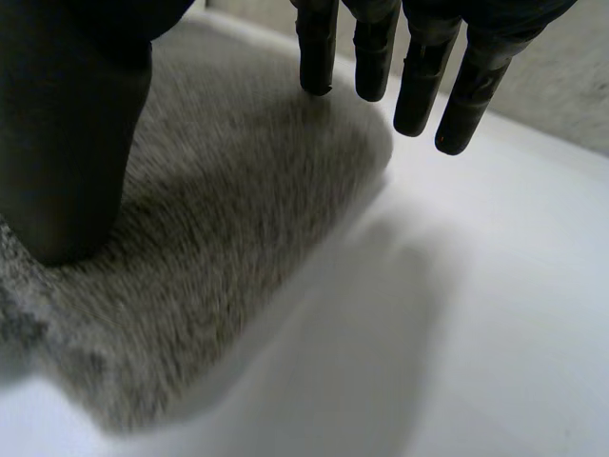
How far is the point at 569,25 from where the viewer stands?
48.8 cm

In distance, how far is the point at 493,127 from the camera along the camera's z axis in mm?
521

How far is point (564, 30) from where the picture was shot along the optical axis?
0.493m

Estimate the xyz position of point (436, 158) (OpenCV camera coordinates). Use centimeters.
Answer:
(14.9, -7.4, 41.2)

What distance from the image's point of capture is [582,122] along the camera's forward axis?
51.2cm

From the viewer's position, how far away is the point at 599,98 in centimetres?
49.3

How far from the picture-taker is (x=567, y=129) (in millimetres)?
525

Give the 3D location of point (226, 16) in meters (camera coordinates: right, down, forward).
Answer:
(-0.162, -0.455, 0.811)

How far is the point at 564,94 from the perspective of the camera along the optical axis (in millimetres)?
514

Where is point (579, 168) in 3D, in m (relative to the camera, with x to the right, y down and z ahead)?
(0.344, -0.071, 0.459)

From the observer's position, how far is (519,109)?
21.77 inches

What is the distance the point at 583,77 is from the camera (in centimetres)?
49.6
